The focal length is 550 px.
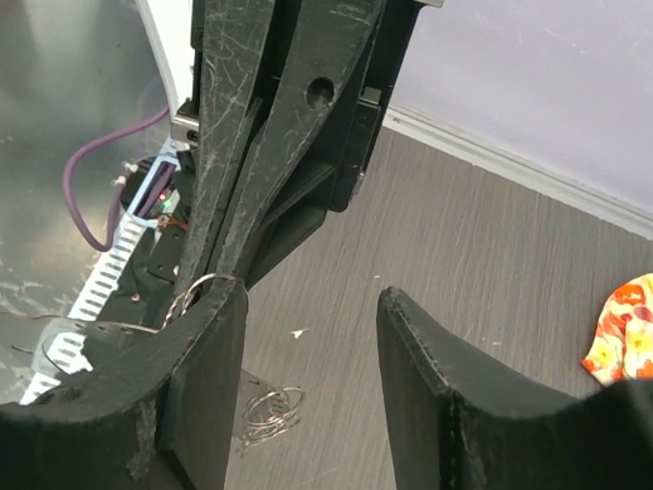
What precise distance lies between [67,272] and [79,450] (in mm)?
573

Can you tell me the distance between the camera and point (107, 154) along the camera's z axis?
2.067 ft

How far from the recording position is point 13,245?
56.3cm

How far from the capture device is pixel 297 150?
0.512ft

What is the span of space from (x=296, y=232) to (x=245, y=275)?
0.134 ft

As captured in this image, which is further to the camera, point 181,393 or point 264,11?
point 264,11

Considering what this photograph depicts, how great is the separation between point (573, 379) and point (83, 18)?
30.44 inches

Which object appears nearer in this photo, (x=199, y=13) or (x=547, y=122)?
(x=199, y=13)

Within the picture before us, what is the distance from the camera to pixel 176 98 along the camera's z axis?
18.85 inches

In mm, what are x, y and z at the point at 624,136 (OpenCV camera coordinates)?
(414, -151, 752)

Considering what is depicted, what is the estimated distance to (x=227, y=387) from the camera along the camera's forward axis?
4.72 inches

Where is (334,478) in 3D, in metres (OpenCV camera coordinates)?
(0.008, 0.235, 0.557)

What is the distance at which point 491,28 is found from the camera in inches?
26.46

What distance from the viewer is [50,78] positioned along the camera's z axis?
2.132 feet

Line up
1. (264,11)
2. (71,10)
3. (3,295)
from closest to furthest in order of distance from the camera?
(264,11), (3,295), (71,10)

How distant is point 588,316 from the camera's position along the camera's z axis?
0.71 m

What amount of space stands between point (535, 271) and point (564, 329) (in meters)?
0.08

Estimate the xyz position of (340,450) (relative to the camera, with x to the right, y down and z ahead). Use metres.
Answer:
(0.014, 0.212, 0.568)

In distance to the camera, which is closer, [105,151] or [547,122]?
[105,151]

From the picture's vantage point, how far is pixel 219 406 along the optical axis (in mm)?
111

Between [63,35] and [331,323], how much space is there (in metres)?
0.50

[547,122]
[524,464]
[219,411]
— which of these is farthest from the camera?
[547,122]

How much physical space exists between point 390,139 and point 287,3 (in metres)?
0.61
